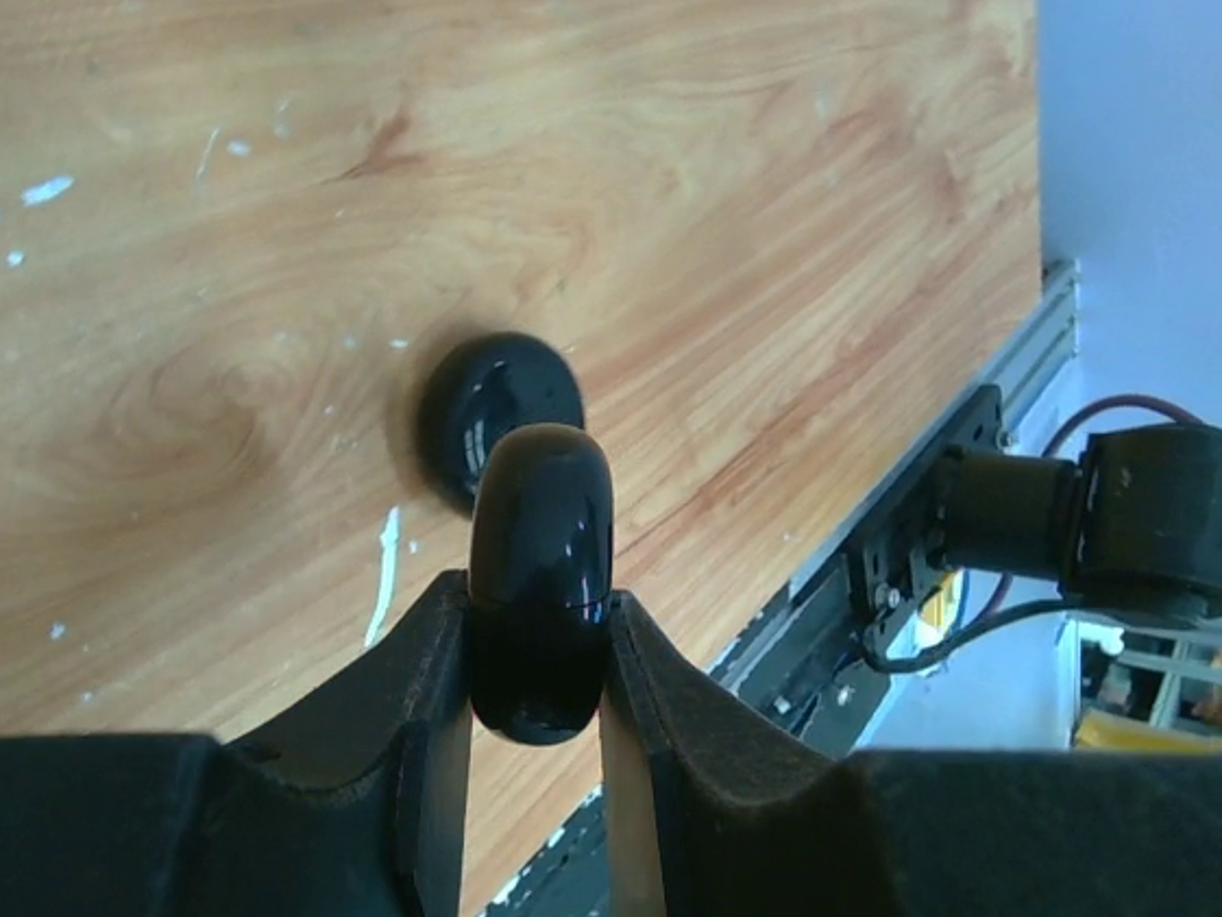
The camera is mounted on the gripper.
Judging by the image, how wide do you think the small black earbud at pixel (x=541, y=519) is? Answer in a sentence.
Side to side, the width of the small black earbud at pixel (x=541, y=519) is about 1.9 cm.
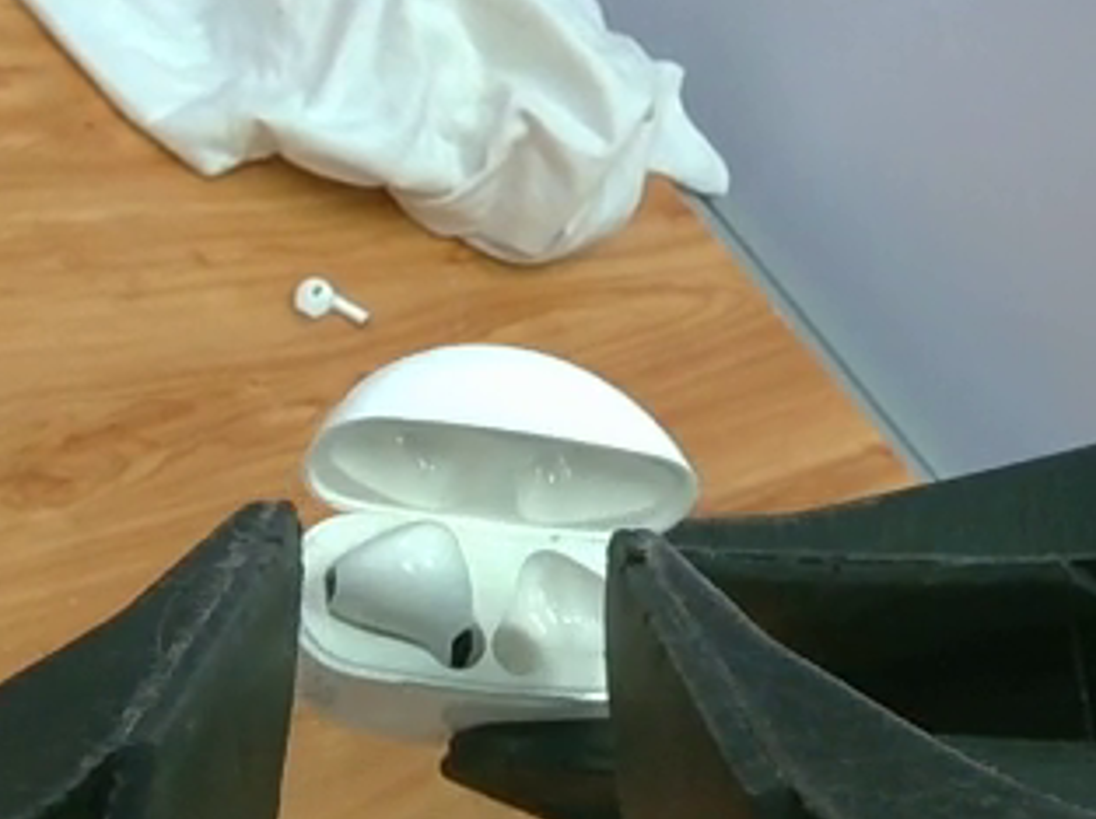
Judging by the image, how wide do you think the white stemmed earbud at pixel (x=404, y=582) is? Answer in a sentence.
Side to side, the width of the white stemmed earbud at pixel (x=404, y=582) is about 1.6 cm.
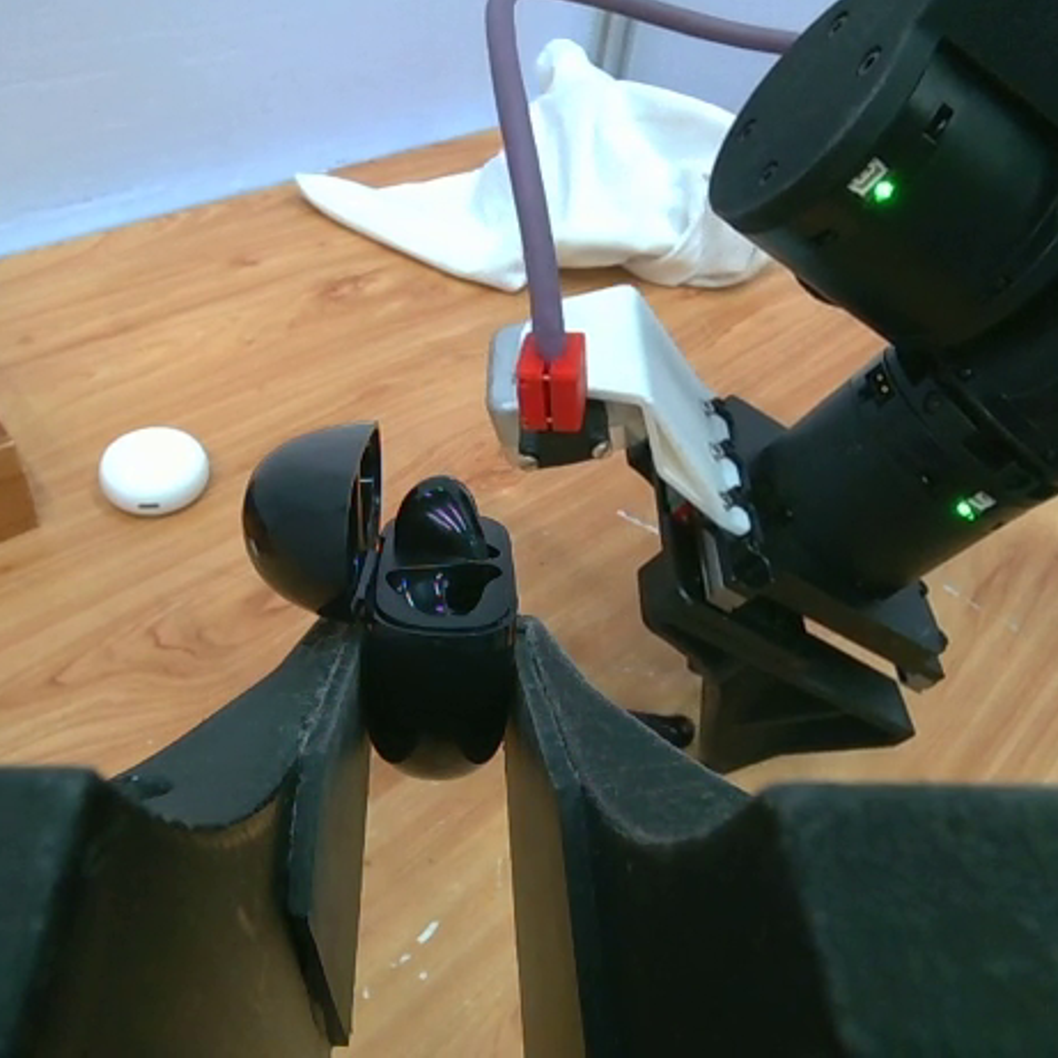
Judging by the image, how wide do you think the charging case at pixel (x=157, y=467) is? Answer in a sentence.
Side to side, the width of the charging case at pixel (x=157, y=467) is about 4.8 cm.
